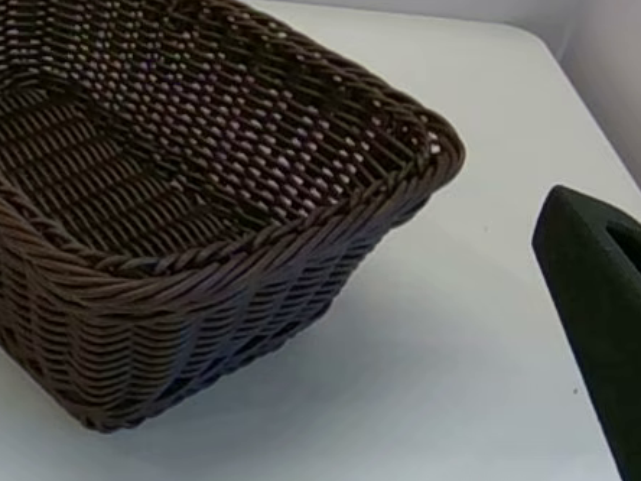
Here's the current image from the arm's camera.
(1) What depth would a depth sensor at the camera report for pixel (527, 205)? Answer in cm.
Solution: 61.0
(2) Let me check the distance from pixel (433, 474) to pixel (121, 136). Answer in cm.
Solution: 24.4
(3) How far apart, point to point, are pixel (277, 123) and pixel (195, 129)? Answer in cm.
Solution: 5.2
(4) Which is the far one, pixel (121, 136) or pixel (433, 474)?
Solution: pixel (121, 136)
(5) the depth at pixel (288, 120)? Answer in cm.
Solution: 46.2
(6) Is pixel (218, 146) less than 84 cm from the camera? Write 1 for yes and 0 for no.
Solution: 1
